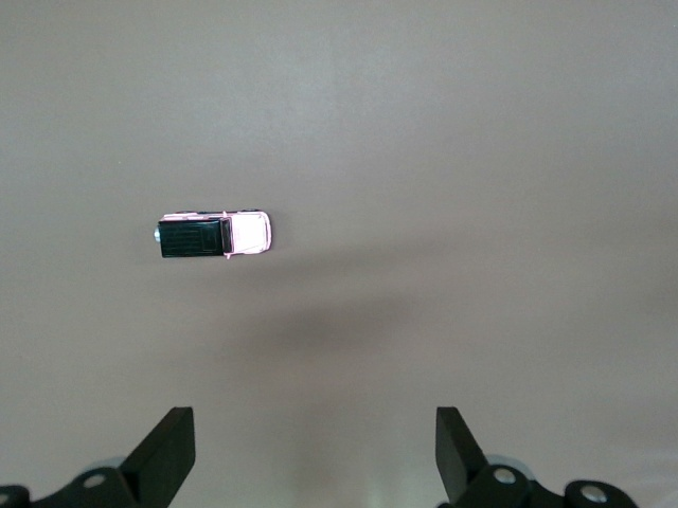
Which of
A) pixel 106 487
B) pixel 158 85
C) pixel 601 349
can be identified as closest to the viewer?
pixel 106 487

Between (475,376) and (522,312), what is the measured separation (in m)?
0.111

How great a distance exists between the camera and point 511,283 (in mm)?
547

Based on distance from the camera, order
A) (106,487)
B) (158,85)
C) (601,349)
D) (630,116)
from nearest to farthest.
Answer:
(106,487) → (158,85) → (630,116) → (601,349)

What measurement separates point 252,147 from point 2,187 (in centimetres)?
30.0

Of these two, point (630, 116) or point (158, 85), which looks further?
point (630, 116)

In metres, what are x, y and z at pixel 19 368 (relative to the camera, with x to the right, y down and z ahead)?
(-0.425, 0.145, 0.535)

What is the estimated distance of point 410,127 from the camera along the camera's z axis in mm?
494

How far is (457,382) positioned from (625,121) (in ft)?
1.318

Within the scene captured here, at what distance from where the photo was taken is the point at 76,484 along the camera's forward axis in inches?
4.03

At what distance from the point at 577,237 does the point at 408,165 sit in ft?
0.812

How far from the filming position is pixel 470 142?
0.502m

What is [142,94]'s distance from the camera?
469mm

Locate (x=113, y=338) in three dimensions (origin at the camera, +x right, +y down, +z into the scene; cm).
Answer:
(-29.9, 10.4, 53.4)

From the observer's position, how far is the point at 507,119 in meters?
0.498

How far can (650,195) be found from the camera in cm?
53.0

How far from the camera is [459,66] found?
481mm

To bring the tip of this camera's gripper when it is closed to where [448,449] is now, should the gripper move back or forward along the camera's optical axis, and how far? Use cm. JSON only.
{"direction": "back", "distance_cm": 3.0}

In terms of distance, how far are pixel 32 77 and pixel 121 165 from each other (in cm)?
12.9

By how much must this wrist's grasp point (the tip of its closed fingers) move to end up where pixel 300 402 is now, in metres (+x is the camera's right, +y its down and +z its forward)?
(-0.048, 0.138, 0.406)

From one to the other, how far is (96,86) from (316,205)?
284 millimetres

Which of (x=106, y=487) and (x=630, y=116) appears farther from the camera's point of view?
(x=630, y=116)

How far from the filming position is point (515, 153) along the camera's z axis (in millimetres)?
508

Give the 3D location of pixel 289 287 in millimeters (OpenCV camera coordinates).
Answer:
(-68, 37, 532)

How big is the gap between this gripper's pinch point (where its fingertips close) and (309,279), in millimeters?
370

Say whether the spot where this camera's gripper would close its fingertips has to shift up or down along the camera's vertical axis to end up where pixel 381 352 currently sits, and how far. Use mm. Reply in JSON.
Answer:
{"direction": "down", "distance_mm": 66}

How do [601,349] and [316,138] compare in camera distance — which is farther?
[601,349]
